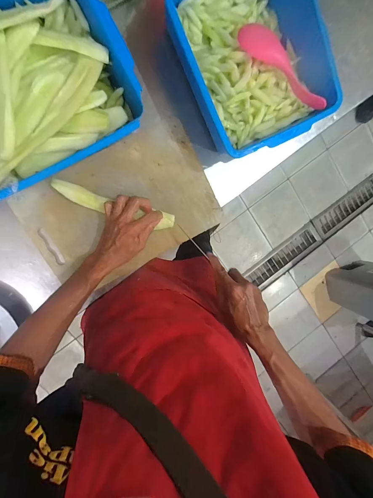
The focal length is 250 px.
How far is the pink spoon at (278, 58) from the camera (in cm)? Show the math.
Edges: (240, 28), (326, 104)
Real size across the view ≈ 20.6 cm
Size in pixels = √((326 − 240)² + (104 − 28)²) = 115 px
Depth = focal length × real size / size in pixels = 250 × 20.6 / 115 = 44.8 cm
